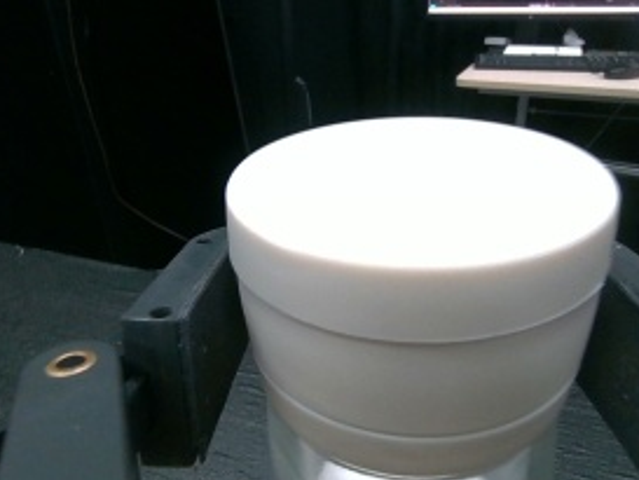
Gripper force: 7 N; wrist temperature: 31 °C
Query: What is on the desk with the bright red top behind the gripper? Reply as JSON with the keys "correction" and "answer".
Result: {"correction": "The desk top is pale beige, not bright red.", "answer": "A keyboard and a mouse are among the things on it."}
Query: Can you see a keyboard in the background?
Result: Yes, there is a dark keyboard on the desk in the background.
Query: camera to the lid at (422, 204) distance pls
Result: 2.8 in.
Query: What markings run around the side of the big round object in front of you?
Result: Thin horizontal lines run around its side, dividing it into bands.
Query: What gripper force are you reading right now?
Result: My gripper force reading is 7 N.
